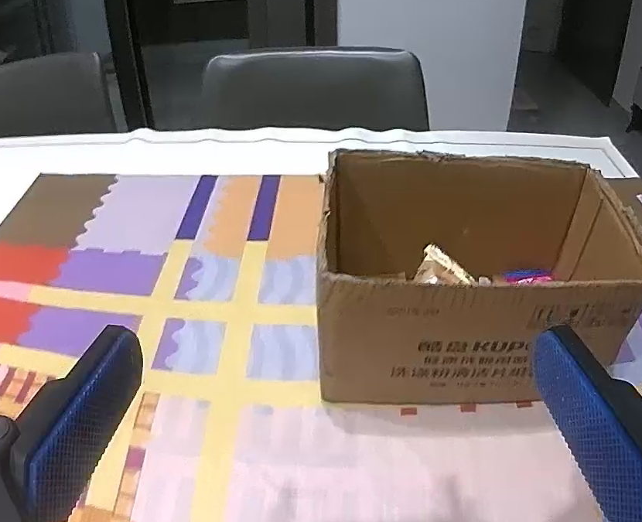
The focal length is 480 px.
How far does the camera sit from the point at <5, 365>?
0.398 m
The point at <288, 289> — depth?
0.481 m
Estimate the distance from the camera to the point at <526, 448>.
0.339 m
